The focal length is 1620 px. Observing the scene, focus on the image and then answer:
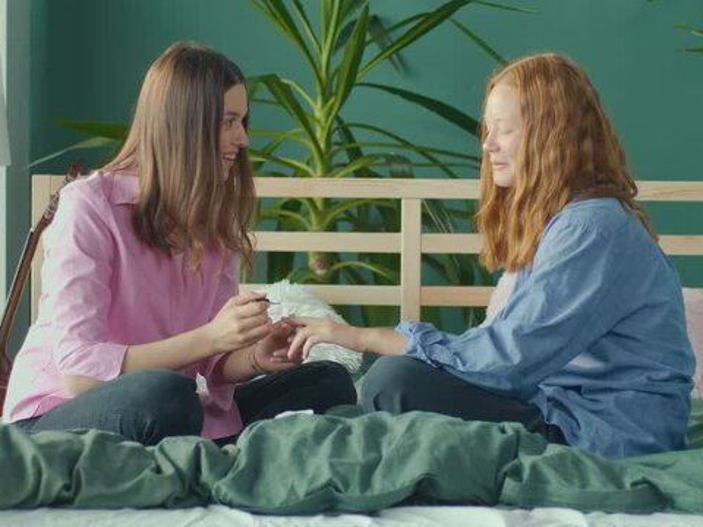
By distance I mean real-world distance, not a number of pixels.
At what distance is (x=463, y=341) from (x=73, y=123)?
1.84m

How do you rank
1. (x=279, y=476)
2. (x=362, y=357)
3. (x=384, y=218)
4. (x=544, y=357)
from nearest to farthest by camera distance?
1. (x=279, y=476)
2. (x=544, y=357)
3. (x=362, y=357)
4. (x=384, y=218)

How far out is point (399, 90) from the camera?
406cm

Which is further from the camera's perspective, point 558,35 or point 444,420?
point 558,35

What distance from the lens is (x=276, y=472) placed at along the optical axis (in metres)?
1.88

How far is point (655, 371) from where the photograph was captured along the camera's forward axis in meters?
2.33

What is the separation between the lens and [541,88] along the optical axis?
241cm

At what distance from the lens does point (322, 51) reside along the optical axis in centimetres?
409

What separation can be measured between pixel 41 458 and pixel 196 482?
18 cm

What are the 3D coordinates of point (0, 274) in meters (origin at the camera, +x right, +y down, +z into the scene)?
(-0.89, 0.03, 4.10)

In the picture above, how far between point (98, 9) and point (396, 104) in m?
0.87

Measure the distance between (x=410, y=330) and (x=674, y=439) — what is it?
42cm

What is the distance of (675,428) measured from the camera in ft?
7.72

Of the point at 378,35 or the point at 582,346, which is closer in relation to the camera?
the point at 582,346

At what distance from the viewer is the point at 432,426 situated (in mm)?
1937

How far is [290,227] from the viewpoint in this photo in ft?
13.4

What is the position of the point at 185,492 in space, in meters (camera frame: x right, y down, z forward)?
(-0.19, 0.26, 1.86)

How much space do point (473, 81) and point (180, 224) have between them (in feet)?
7.18

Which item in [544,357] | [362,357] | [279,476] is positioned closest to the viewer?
[279,476]

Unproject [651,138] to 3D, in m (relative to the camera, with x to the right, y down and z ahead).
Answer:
(0.83, -0.35, 4.50)

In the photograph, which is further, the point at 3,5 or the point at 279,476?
the point at 3,5

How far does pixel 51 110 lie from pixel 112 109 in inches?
6.6

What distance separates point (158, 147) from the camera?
8.01ft
